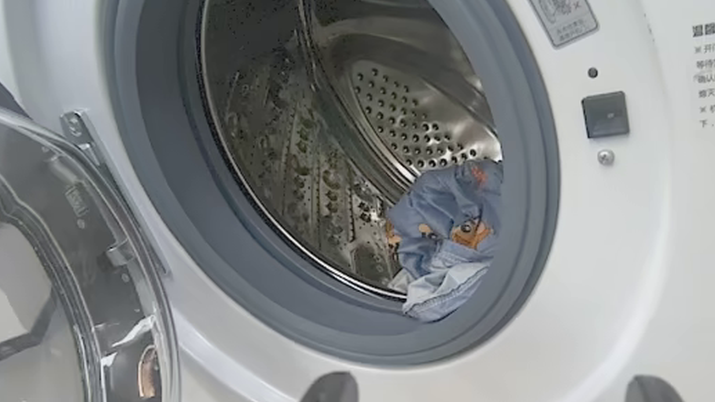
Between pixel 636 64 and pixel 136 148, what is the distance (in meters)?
0.373

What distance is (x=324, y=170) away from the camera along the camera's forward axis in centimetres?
83.3

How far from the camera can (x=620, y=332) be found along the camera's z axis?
39.1cm

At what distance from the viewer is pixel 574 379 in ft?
1.394

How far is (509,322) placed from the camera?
44.5cm

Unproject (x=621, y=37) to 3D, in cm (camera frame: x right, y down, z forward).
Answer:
(12.7, -7.9, 33.2)

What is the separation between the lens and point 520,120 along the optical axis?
375 millimetres

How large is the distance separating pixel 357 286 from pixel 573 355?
0.240 m

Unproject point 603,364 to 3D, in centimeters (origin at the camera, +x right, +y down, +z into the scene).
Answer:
(15.5, 10.2, 40.4)

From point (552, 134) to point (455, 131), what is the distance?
444mm

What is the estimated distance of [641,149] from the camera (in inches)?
13.66

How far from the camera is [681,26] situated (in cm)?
29.9

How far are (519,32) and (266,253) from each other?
32.2cm

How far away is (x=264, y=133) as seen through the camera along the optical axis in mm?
787

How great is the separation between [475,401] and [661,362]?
0.160 metres

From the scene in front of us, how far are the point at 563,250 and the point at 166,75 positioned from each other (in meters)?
0.326

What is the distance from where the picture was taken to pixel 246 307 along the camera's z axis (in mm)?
575

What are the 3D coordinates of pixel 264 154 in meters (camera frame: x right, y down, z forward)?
(-0.098, -0.047, 0.784)
